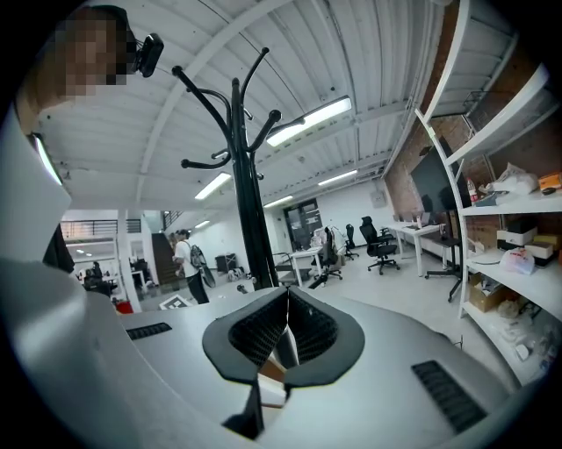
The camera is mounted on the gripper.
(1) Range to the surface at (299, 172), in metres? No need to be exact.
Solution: 3.77 metres.
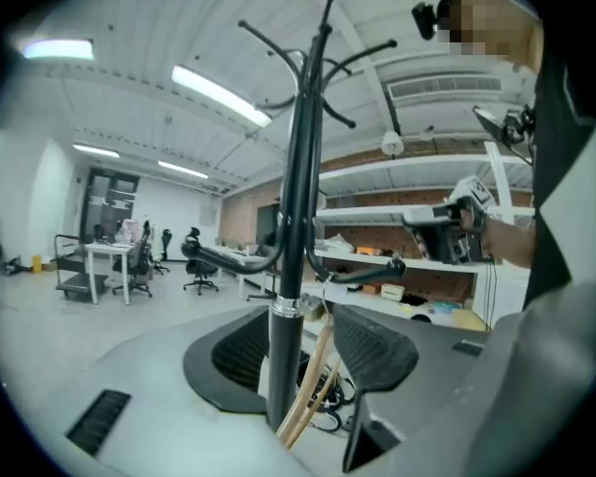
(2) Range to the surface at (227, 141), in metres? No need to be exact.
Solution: 2.38 metres.
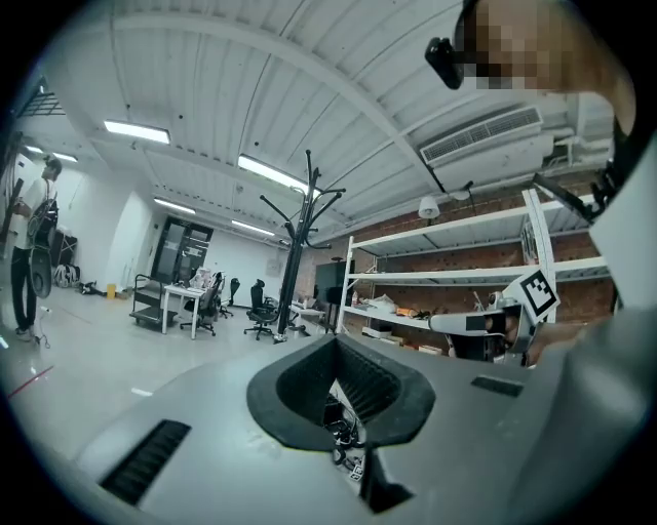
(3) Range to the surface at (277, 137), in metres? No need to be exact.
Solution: 1.61 metres.
